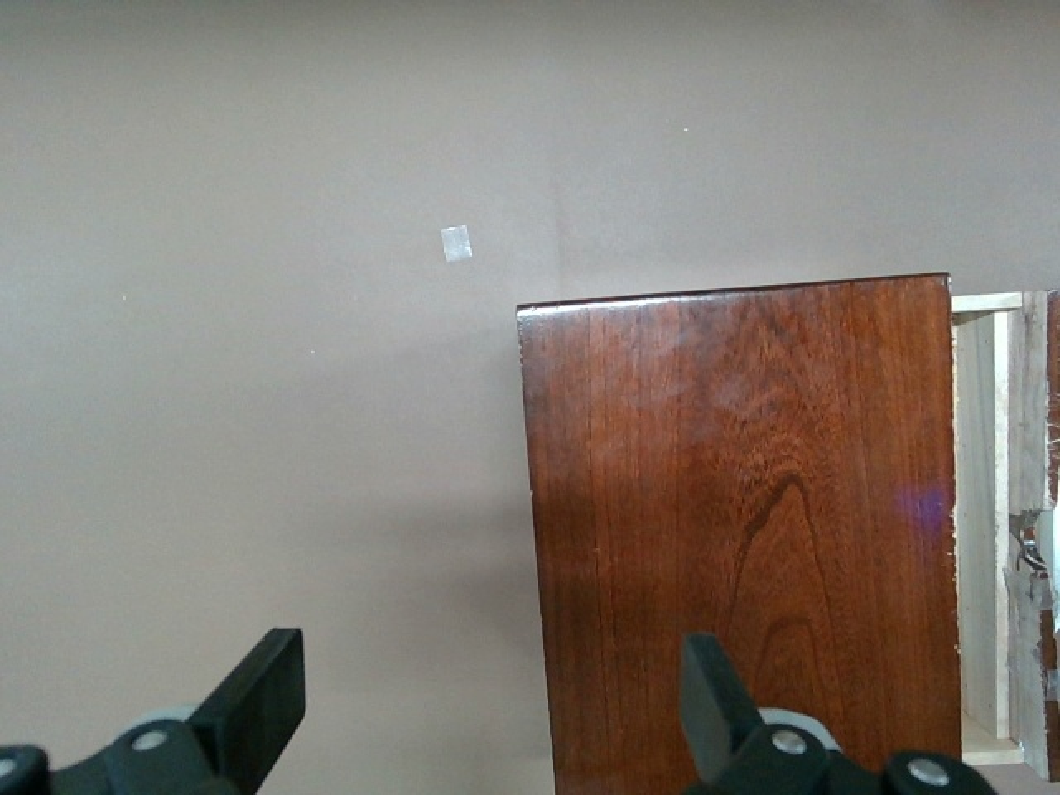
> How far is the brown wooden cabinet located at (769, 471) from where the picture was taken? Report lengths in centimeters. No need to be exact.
About 38 centimeters.
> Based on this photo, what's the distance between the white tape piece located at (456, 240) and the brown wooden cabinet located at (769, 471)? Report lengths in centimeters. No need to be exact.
About 34 centimeters.
